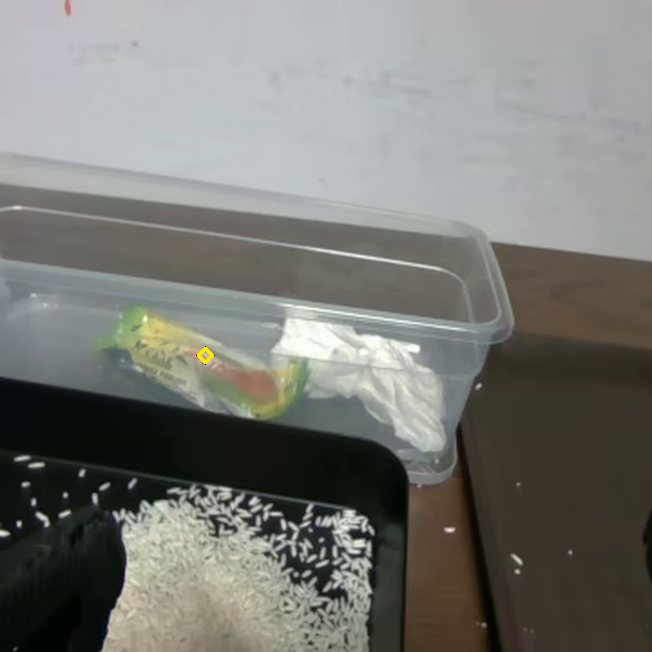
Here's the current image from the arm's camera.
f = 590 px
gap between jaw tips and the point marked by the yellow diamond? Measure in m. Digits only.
0.211

